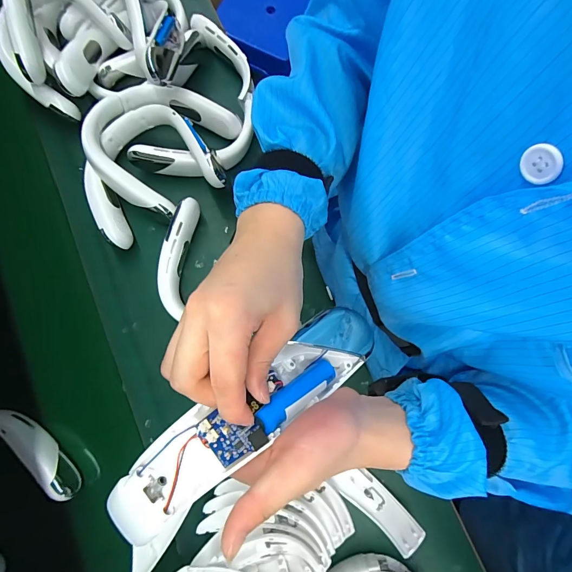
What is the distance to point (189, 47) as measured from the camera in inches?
23.76

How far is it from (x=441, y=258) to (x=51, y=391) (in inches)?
25.26

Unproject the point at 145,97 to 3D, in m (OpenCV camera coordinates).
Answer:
(-0.234, -0.315, 0.572)

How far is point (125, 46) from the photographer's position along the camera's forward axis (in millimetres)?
586

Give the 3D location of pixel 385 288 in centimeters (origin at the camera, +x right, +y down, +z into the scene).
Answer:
(8.3, 0.2, 28.5)

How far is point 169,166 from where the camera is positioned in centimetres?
56.5

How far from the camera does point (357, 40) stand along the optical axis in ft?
0.874

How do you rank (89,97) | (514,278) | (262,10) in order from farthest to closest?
(262,10) → (89,97) → (514,278)

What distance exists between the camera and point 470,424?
0.717 ft

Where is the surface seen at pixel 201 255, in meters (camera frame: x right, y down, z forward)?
(-0.143, -0.052, 0.580)

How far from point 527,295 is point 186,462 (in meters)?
0.229

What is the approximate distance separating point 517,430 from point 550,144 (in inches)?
7.08

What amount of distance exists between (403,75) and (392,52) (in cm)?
1.4

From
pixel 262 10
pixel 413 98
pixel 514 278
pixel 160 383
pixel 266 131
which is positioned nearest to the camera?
pixel 514 278

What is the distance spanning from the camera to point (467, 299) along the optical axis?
8.58 inches

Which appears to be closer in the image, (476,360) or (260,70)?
(476,360)

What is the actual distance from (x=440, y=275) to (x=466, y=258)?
28 millimetres

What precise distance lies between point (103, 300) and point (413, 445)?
1.722 feet

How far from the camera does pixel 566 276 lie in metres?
0.162

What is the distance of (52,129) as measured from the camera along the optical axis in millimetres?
592

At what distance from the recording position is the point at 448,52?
7.63 inches

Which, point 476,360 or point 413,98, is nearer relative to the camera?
point 413,98
